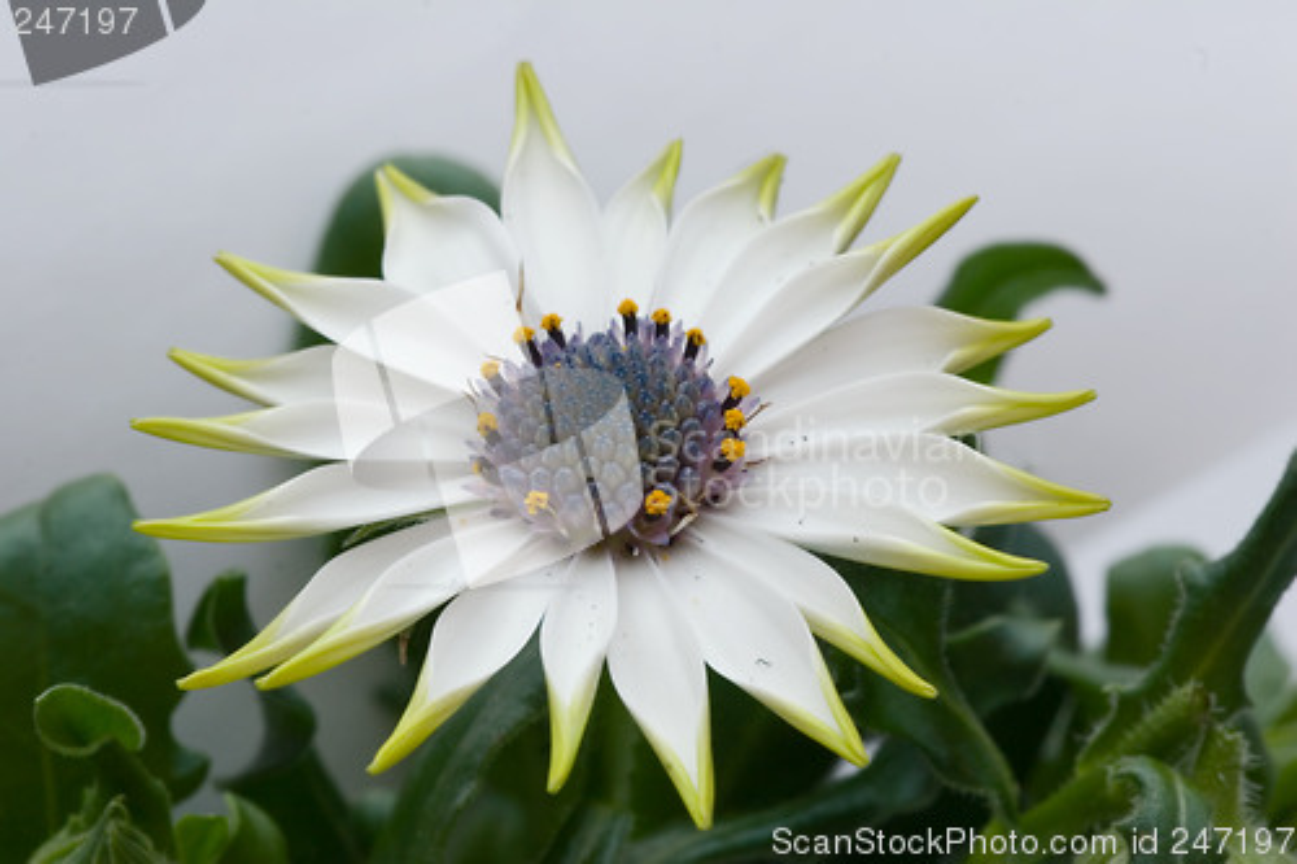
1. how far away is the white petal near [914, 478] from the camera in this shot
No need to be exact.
around 143 mm
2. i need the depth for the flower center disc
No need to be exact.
around 150 mm
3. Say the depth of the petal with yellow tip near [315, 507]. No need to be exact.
around 143 mm
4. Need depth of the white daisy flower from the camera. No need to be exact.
around 149 mm
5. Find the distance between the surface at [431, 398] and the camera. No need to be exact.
around 153 mm
